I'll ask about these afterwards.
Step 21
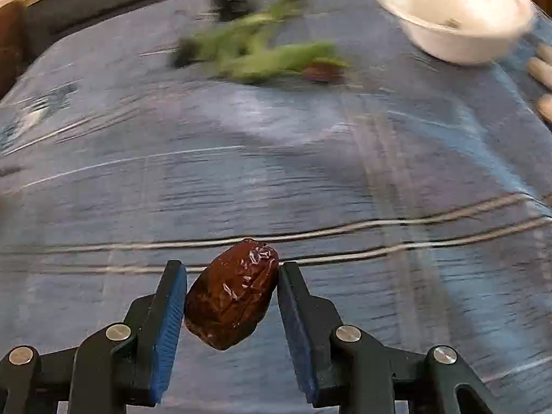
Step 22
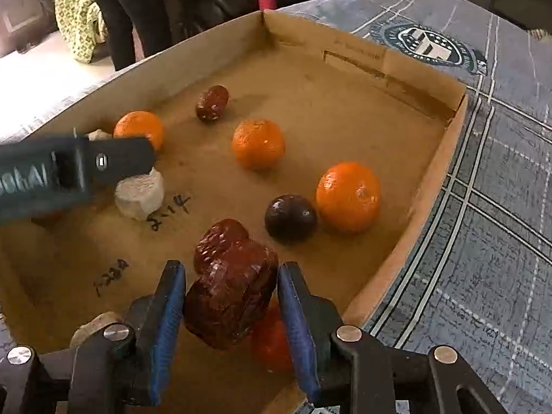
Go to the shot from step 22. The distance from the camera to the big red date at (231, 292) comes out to 4.2 in.
